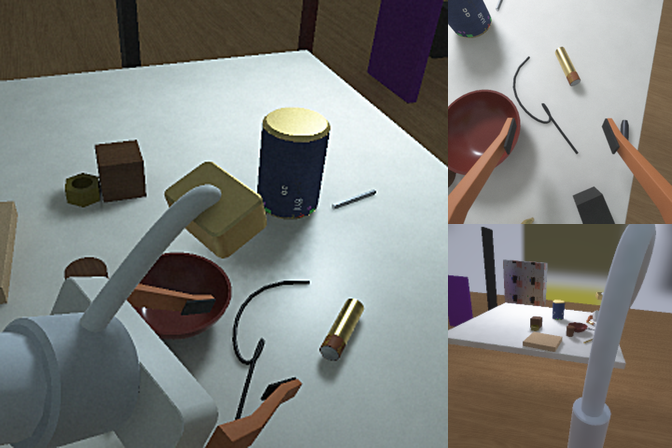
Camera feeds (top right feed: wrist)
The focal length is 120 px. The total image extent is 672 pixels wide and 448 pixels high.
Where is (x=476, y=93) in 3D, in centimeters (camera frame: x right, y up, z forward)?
(-11.2, 2.5, 16.0)

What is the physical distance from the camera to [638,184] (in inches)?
36.01

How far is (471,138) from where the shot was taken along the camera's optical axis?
167 mm

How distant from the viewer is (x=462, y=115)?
0.165 metres

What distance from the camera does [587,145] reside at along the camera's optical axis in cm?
17.5

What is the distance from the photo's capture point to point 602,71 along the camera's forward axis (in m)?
0.212

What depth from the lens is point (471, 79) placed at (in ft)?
0.651

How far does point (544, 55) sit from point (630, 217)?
44.76 inches

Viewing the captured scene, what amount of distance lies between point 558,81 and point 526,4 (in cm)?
19.4

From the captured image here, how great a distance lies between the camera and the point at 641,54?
225 millimetres

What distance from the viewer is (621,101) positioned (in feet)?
0.647

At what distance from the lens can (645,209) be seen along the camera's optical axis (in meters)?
0.873

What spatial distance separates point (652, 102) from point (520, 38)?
1234 millimetres

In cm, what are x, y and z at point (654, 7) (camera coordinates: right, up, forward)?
(19.0, 21.1, 26.1)

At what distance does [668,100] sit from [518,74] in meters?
1.352

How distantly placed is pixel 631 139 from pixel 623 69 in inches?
4.53

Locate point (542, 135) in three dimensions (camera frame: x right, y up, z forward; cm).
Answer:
(-2.5, -3.4, 17.6)
